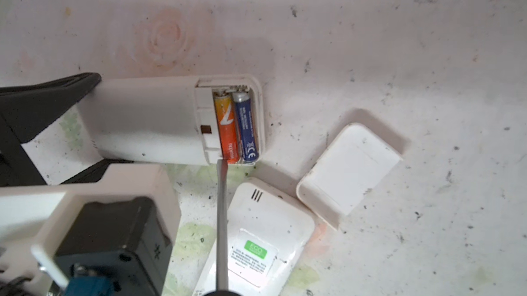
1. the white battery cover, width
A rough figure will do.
35 millimetres
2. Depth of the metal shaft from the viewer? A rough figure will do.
136 millimetres
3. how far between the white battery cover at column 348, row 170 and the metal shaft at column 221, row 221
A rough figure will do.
94 millimetres
